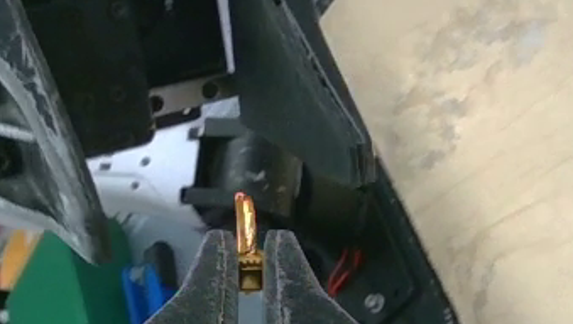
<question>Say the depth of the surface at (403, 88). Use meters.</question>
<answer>Roughly 0.605 m</answer>
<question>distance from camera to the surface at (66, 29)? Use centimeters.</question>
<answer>Roughly 21.4 cm</answer>
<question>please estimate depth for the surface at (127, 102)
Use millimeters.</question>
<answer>Roughly 227 mm</answer>
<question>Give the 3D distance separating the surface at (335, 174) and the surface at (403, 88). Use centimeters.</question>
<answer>Roughly 42.8 cm</answer>
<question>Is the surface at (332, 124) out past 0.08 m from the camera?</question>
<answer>Yep</answer>
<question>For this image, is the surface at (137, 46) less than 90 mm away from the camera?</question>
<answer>Nope</answer>
